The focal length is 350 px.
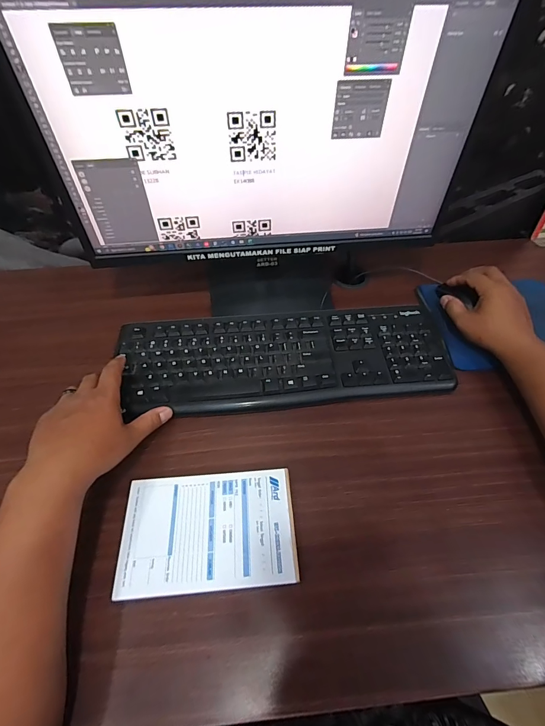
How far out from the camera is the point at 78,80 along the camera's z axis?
335mm

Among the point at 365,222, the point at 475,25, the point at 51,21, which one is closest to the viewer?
the point at 51,21

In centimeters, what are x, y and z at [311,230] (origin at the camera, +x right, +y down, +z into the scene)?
(5.5, -18.7, 48.4)

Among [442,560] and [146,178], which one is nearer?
[442,560]

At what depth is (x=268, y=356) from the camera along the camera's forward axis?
45.8 cm

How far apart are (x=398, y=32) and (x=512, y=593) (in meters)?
0.540

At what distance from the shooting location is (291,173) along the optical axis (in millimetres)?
424

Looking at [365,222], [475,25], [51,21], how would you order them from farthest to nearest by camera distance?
1. [365,222]
2. [475,25]
3. [51,21]

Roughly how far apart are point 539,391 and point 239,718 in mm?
424

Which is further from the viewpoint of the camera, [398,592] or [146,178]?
[146,178]

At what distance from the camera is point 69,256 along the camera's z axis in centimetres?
62.8

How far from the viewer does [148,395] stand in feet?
1.391

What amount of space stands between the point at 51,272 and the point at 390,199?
0.590 meters

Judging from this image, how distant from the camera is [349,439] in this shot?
402 millimetres

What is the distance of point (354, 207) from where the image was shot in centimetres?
46.9

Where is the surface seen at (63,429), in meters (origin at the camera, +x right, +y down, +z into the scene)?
(-0.197, 0.062, 0.324)

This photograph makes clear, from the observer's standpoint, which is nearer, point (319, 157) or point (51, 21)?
point (51, 21)

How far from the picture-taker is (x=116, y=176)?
405 millimetres

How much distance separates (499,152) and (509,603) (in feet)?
2.075

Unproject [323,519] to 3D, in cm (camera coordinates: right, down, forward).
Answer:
(5.2, 15.8, 34.8)

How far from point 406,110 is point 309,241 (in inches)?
7.16

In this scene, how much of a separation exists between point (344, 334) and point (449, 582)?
0.298 meters

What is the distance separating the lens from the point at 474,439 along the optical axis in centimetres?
40.6
